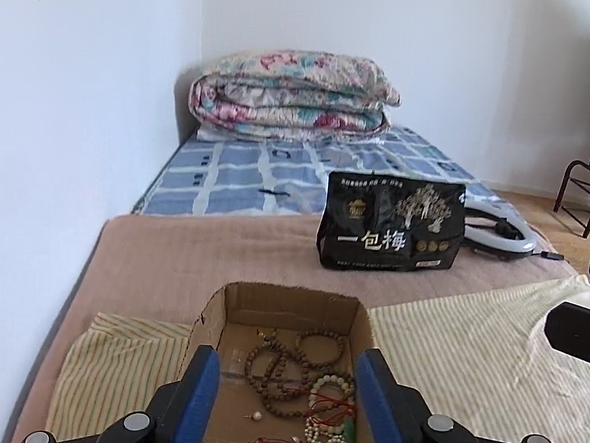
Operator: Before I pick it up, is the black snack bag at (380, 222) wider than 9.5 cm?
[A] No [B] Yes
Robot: [B] Yes
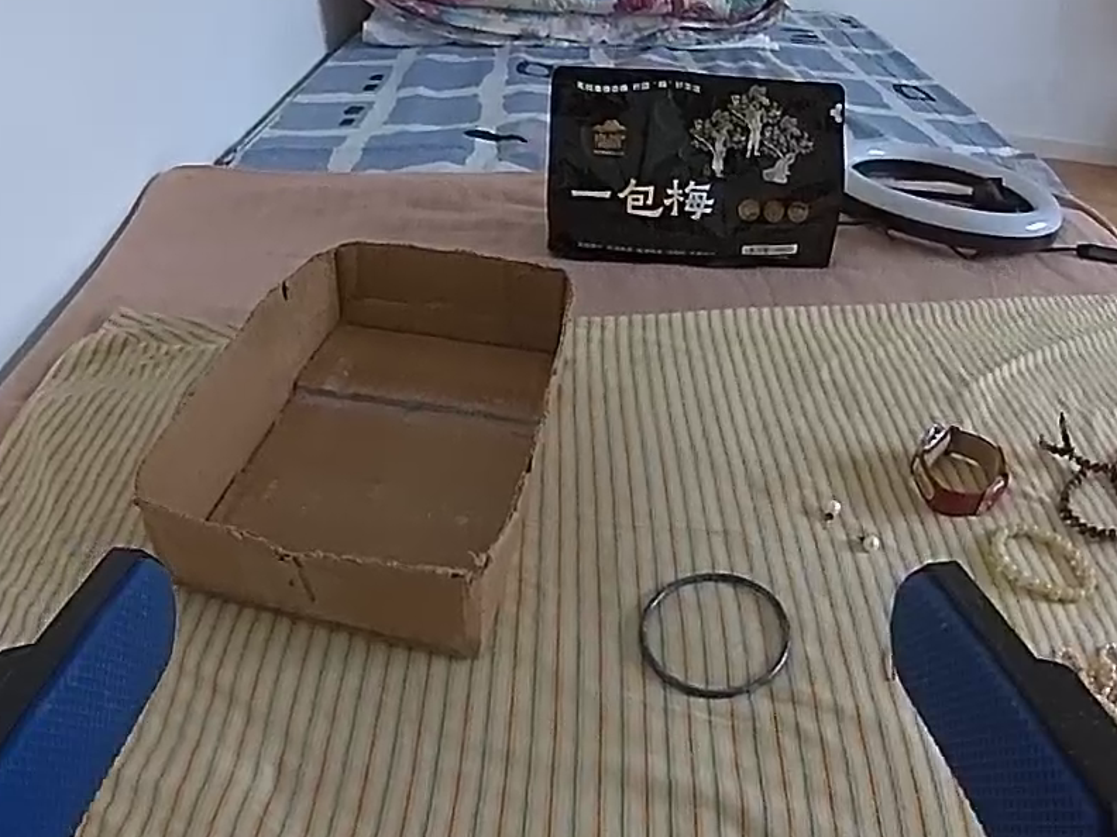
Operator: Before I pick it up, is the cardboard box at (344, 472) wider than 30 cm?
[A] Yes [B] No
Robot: [B] No
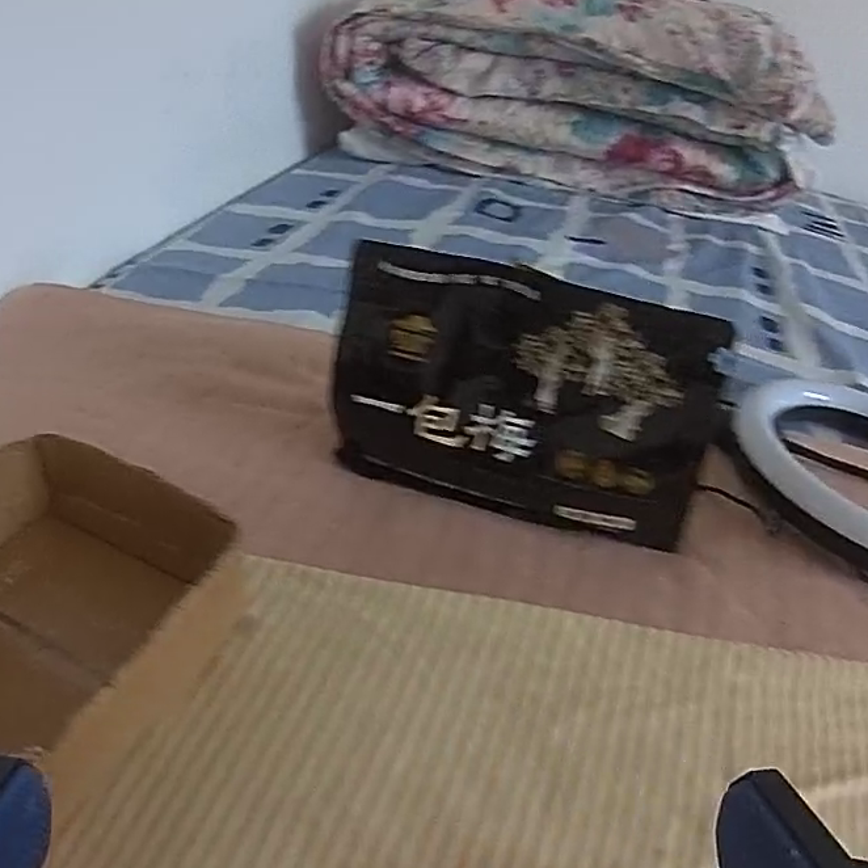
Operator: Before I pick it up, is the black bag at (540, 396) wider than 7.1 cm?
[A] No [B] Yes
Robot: [B] Yes
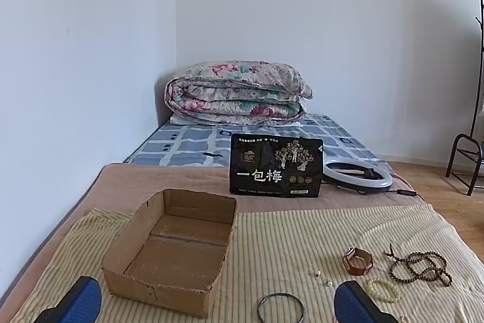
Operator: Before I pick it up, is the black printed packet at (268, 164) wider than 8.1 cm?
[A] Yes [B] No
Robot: [A] Yes
